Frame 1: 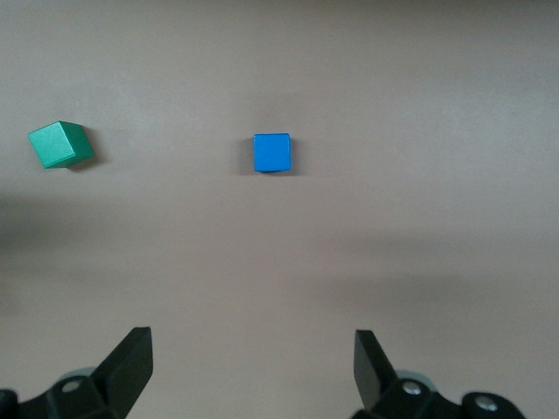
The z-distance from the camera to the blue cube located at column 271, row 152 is 466 mm.
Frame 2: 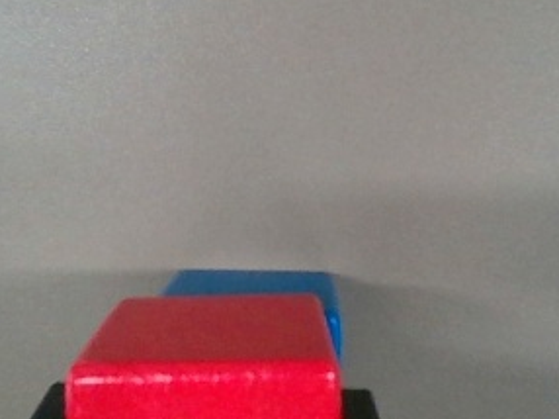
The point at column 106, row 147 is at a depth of 234 mm.
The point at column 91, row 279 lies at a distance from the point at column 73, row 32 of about 77 mm.
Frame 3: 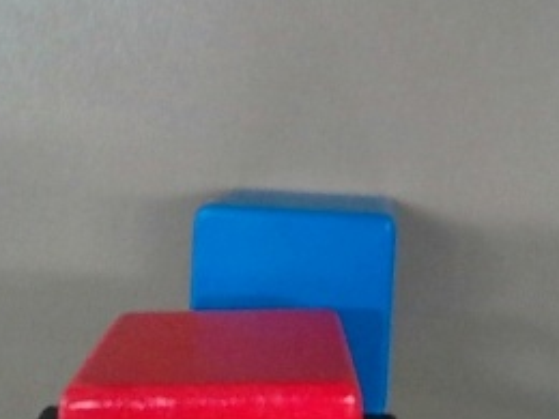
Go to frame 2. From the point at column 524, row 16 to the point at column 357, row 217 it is 79 mm.
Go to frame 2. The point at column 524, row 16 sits 225 mm from the camera.
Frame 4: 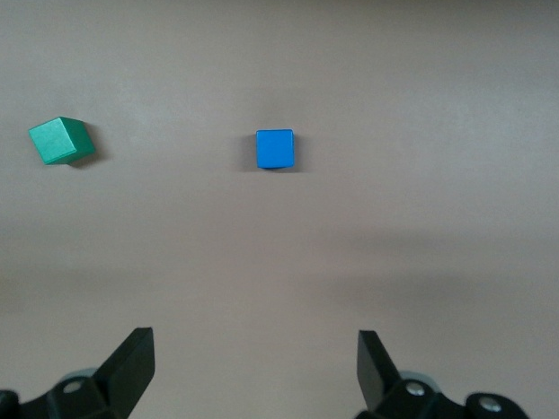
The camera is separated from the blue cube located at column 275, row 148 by 465 mm.
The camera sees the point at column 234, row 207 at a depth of 525 mm.
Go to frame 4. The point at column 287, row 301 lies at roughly 547 mm from the camera.
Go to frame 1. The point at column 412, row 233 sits 538 mm from the camera.
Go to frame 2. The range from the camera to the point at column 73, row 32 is 230 mm.
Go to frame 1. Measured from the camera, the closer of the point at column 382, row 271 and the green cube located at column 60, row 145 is the green cube located at column 60, row 145.
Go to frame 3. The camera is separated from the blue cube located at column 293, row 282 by 203 mm.
